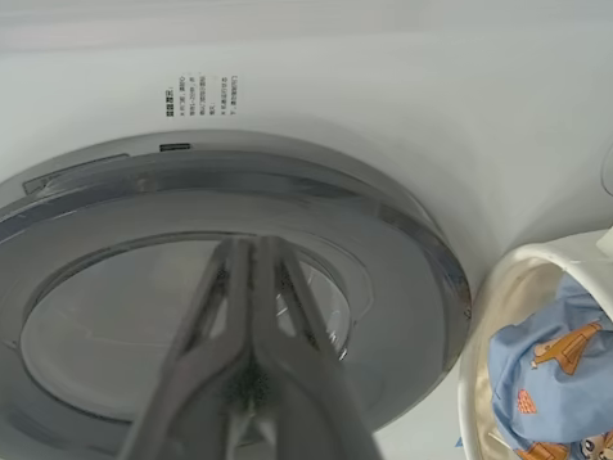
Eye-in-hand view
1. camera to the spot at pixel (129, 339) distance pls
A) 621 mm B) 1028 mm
A
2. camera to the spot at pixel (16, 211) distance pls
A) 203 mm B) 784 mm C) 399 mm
C
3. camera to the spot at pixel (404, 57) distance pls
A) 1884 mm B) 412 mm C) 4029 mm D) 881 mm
B
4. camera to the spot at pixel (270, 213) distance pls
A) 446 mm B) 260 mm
A
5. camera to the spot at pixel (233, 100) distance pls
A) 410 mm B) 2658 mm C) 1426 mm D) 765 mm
A
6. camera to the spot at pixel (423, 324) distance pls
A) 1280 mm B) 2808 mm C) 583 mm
C
